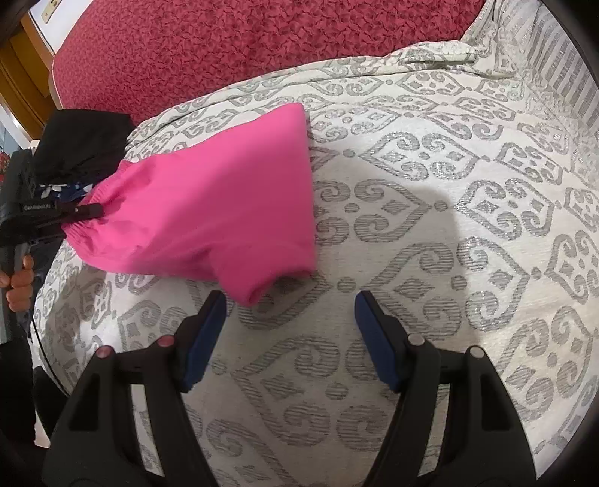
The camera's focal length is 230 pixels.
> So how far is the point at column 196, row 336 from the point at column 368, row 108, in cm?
~26.6 cm
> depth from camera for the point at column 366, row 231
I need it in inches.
~5.9 in
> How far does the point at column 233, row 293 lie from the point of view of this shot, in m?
~0.113 m
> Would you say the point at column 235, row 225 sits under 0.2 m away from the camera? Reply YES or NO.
YES
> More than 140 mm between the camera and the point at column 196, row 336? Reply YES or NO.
NO
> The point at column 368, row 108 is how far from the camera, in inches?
~8.7 in
